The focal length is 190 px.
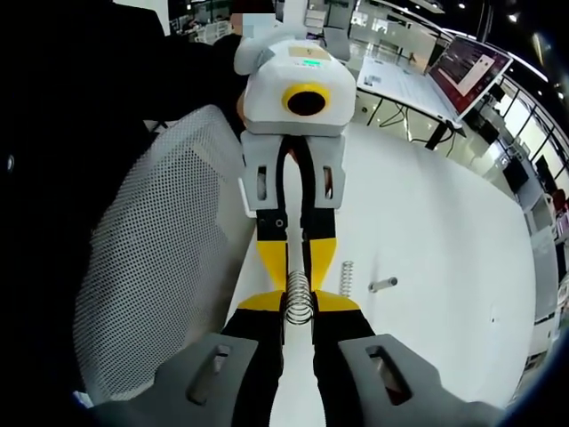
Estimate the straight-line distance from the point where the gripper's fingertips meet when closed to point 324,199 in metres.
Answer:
0.075

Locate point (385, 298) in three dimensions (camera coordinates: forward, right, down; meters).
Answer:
(0.239, 0.141, 0.132)

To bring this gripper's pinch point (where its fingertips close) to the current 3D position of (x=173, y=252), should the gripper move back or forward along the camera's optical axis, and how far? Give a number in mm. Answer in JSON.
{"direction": "forward", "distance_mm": 58}

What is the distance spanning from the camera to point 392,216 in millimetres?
314

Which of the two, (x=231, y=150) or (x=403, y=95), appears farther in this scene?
(x=403, y=95)

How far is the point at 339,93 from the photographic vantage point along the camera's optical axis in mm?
93

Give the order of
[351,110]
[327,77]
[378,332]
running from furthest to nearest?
[378,332] → [351,110] → [327,77]

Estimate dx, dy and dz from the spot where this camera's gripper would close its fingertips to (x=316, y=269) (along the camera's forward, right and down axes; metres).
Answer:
(0.010, 0.014, -0.018)

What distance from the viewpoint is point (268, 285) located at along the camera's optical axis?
0.245m

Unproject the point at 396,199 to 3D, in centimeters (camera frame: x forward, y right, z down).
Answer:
(33.4, 20.6, -2.2)

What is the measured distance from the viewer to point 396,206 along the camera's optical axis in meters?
0.325

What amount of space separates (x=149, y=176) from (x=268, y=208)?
0.440 ft

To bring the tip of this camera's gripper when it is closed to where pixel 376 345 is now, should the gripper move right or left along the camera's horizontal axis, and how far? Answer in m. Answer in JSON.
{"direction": "right", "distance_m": 0.026}

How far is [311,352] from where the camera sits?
0.197m

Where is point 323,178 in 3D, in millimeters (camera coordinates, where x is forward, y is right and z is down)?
(142, 24, -25)

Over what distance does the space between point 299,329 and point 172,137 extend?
277mm

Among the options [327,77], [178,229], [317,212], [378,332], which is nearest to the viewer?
[327,77]

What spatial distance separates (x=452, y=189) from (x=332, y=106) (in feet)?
1.596

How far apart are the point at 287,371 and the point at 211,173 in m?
0.280

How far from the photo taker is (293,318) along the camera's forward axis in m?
0.096

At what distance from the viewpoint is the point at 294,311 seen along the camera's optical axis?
0.320ft

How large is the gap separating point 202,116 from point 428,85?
2.041 ft

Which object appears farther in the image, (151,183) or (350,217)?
(350,217)

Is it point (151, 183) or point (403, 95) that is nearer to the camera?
point (151, 183)

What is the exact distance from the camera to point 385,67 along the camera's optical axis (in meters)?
0.414

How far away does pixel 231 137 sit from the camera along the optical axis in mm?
234

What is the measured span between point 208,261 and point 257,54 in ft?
0.799
